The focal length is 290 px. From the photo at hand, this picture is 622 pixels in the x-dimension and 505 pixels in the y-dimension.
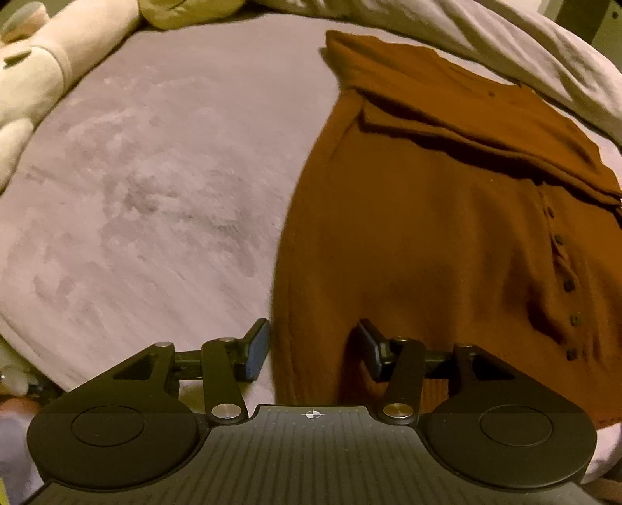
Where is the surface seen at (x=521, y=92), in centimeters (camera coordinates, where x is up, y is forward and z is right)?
(26.8, 32.4, 34.1)

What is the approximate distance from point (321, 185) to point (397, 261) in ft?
0.223

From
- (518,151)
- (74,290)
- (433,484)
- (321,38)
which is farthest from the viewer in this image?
(321,38)

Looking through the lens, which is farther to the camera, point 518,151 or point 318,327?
point 518,151

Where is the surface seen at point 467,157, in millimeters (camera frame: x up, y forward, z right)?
(86, 219, 136)

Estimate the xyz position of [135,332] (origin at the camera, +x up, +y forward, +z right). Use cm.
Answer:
(-4.8, 15.4, -11.1)

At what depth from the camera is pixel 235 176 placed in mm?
202

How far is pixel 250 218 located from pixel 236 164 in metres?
0.052

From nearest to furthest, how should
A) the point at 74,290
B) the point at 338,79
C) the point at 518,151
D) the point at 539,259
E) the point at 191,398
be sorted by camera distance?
the point at 191,398
the point at 74,290
the point at 539,259
the point at 518,151
the point at 338,79

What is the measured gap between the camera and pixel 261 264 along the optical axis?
0.582 ft

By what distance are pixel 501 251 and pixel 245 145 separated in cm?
21.1

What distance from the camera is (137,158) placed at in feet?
0.674

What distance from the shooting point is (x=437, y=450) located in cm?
4.6

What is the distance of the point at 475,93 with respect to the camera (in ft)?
1.010

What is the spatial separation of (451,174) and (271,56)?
0.261 meters

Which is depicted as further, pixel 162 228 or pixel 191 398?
pixel 162 228

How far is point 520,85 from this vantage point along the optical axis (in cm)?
33.3

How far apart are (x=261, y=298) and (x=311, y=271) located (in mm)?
35

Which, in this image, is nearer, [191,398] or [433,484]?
[433,484]

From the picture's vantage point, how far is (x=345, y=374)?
144mm

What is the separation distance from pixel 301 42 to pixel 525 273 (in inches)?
15.17

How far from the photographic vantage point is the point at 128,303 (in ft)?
0.529

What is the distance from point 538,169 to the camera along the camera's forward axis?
0.686ft
